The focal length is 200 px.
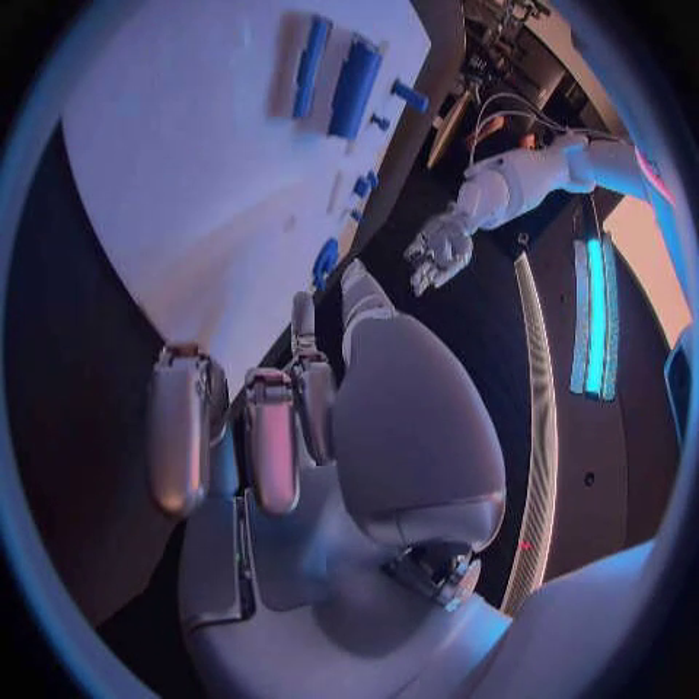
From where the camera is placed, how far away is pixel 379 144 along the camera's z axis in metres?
0.229

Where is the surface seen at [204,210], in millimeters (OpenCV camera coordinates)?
(-77, -62, 82)

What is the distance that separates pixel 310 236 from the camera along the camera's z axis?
0.229 metres

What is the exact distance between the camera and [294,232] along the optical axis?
18.7cm

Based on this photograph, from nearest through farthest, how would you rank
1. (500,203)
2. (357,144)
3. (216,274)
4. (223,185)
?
(223,185) → (216,274) → (357,144) → (500,203)

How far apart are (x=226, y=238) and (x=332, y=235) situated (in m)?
0.220

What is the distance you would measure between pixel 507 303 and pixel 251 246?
2431 mm

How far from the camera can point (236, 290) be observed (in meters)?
0.148

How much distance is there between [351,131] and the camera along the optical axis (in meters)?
0.111

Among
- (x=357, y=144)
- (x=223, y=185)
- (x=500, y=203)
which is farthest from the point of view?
(x=500, y=203)

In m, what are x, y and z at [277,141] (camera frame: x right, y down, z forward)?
(-0.044, -0.109, 0.097)

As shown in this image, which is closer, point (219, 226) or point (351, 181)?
point (219, 226)

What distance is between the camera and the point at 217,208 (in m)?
0.090

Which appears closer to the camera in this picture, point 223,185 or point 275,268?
point 223,185

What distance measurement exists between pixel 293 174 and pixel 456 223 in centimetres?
31.4

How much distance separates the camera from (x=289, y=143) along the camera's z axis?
10.5 centimetres

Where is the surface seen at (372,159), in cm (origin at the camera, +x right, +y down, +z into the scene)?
(4.1, -22.7, 23.8)

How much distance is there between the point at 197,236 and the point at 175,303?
0.117 feet

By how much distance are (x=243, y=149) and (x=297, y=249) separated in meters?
0.136

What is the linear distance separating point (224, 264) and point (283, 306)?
157 mm

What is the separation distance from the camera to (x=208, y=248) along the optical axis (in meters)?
0.099

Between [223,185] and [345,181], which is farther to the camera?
[345,181]

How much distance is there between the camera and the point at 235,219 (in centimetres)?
10.6
